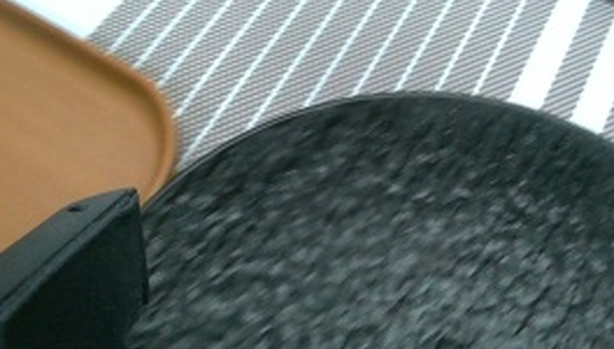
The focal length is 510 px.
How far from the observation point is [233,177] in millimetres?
150

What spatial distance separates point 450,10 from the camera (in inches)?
7.68

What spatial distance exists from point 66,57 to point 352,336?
0.465ft

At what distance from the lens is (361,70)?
187 millimetres

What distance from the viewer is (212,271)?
5.70 inches

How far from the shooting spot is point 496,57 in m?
0.186

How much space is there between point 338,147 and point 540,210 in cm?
6.3

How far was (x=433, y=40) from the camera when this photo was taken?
0.190 metres

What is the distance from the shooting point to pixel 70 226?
0.254 feet

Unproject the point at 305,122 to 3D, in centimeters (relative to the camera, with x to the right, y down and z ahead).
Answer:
(0.0, -1.6, 15.4)

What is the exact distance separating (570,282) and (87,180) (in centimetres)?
15.5

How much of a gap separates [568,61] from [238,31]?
4.96 inches

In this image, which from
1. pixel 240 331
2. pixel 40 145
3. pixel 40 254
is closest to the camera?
pixel 40 254

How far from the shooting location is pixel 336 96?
0.601 ft

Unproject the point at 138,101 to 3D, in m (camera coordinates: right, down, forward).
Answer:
(-0.058, -0.026, 0.180)

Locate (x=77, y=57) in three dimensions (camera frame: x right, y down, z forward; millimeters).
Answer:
(-81, -42, 186)

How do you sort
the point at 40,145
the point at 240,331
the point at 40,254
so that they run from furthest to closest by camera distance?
the point at 40,145 → the point at 240,331 → the point at 40,254

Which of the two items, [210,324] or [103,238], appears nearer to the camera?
[103,238]

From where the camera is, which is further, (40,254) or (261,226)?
(261,226)

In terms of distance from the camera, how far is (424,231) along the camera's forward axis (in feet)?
0.484

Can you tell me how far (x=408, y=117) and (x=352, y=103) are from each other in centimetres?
1.8

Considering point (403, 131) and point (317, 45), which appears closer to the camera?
point (403, 131)

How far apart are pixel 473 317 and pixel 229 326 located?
68 mm
